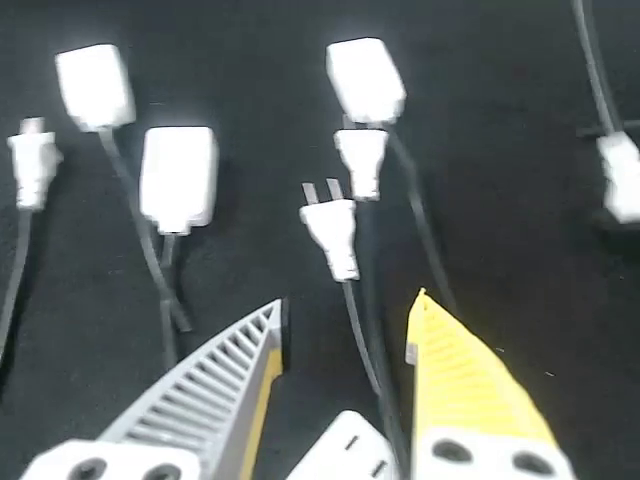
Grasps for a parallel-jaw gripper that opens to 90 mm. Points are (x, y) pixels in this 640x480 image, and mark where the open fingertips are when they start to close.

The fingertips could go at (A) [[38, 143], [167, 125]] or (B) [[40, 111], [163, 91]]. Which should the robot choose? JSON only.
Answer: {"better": "B", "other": "slips"}

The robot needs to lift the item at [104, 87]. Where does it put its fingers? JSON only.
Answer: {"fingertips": [[54, 110], [148, 89]]}

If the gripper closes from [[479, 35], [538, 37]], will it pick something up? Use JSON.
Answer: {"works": false, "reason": "misses"}

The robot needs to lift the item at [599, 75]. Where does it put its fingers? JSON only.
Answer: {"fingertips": [[560, 55], [603, 56]]}

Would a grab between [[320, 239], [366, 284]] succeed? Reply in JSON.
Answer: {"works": false, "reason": "finger_hits_object"}

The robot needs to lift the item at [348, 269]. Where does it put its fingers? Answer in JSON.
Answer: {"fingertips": [[259, 227], [398, 226]]}

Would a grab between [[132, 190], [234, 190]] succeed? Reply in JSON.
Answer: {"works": true}

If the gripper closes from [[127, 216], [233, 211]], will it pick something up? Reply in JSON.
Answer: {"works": true}

